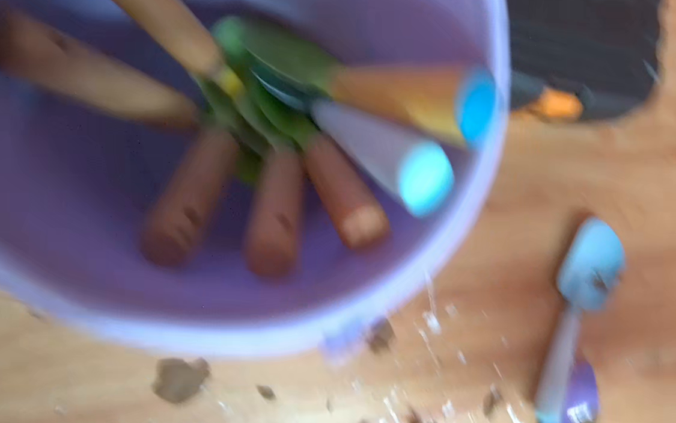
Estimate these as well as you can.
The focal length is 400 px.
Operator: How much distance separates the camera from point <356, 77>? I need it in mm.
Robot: Maybe 213 millimeters.
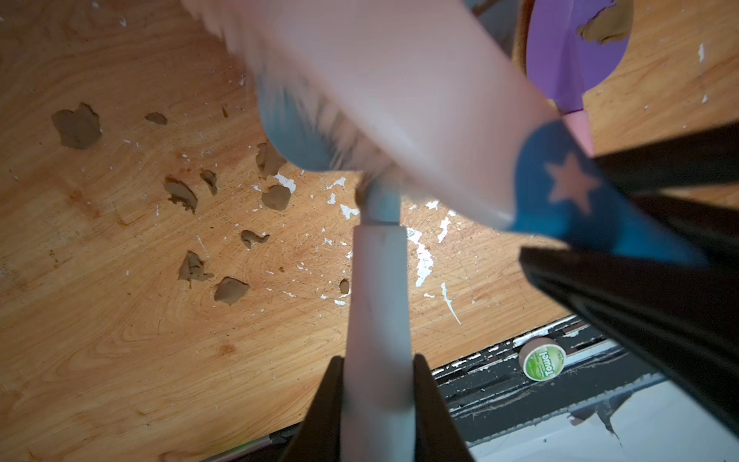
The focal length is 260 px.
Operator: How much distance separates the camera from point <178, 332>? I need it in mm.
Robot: Maybe 251 millimeters.
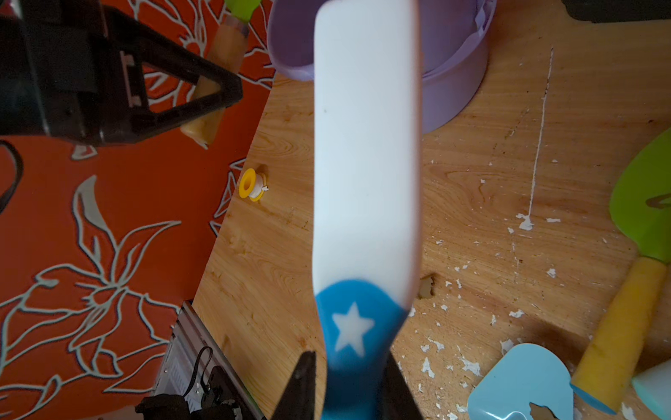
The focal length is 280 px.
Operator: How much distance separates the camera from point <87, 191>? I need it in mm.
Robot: Maybe 520 millimeters.
